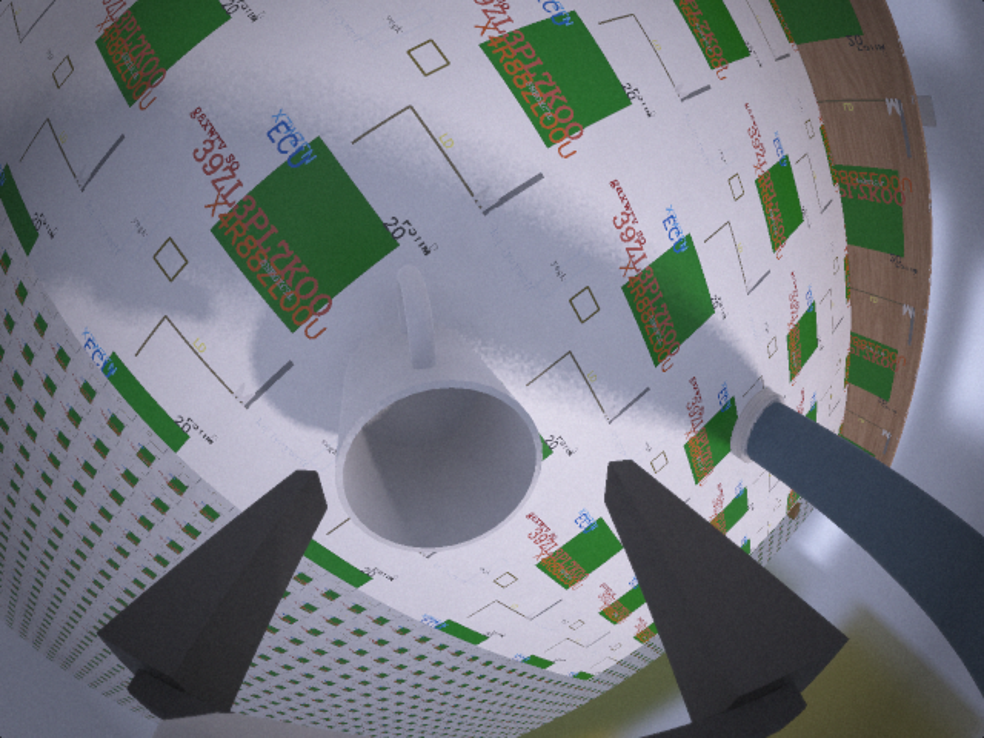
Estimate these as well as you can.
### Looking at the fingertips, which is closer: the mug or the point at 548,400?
The mug.

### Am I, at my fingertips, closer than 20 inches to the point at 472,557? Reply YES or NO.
YES.

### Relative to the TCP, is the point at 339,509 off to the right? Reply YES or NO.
NO.

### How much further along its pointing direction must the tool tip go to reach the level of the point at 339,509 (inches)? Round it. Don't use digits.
Five inches.

